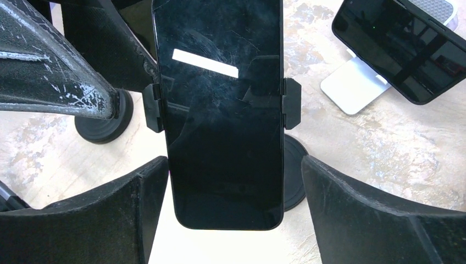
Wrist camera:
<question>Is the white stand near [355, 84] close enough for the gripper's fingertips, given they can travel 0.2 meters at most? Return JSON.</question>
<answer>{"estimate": false}</answer>
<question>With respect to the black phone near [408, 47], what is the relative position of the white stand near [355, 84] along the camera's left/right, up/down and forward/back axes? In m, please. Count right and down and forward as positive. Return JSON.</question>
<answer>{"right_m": -0.015, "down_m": 0.022, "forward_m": 0.085}</answer>
